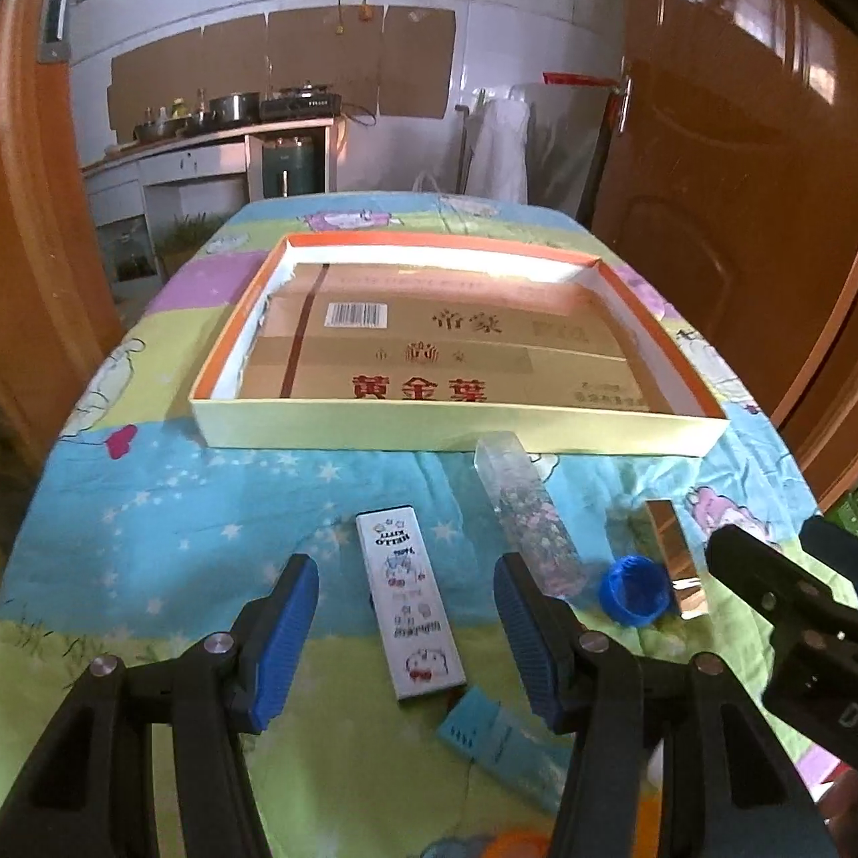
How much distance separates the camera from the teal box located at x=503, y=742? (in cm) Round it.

roughly 11 centimeters

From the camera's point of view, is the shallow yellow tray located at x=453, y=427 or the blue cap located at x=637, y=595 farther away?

the shallow yellow tray

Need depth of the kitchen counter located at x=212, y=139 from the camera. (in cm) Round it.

roughly 109 centimeters

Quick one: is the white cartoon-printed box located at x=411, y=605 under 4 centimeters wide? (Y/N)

Y

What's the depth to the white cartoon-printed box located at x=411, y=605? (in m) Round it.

roughly 0.14 meters

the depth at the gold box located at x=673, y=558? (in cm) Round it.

roughly 15 centimeters

